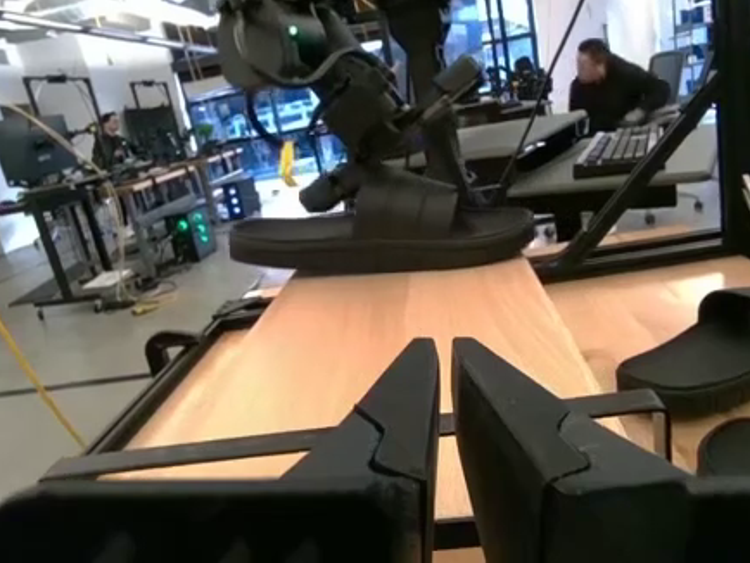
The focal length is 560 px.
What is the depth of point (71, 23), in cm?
443.8
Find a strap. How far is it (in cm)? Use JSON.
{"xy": [406, 202], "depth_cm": 44.9}
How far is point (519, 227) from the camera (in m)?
0.451
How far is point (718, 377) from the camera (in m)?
0.428
